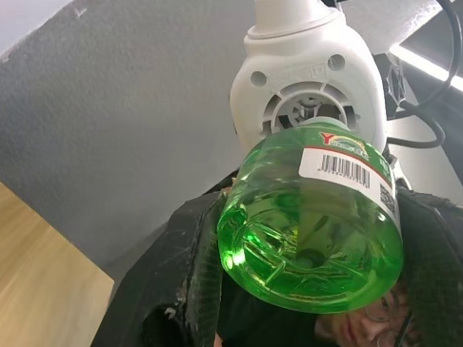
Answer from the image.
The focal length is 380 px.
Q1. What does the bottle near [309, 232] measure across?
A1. 4.0 cm

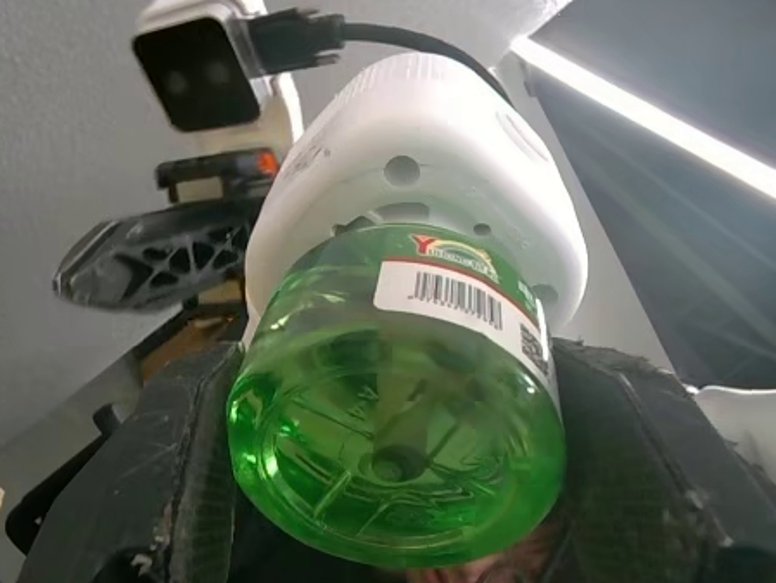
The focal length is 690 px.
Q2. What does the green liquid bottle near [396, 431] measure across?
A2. 3.9 cm

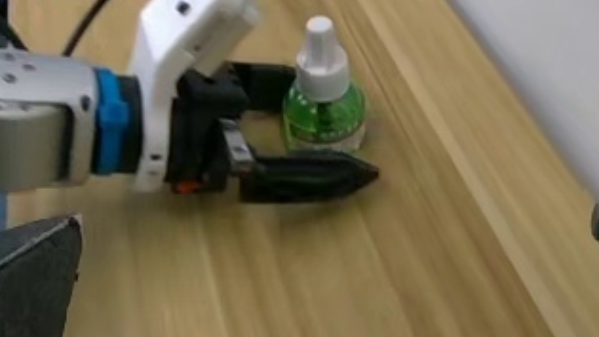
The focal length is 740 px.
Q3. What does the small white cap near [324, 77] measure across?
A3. 2.6 cm

